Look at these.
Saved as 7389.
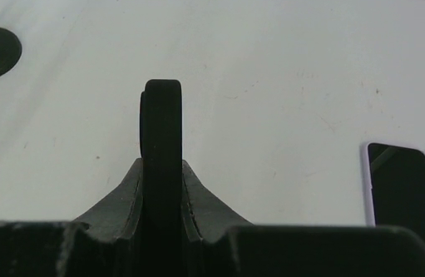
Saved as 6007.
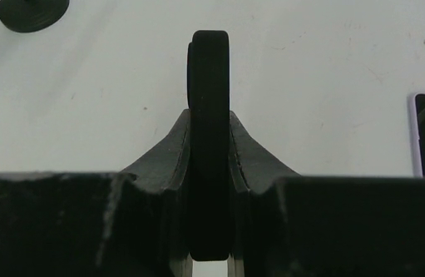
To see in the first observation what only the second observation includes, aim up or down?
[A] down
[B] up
[A]
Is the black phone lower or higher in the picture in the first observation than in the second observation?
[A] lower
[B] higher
[A]
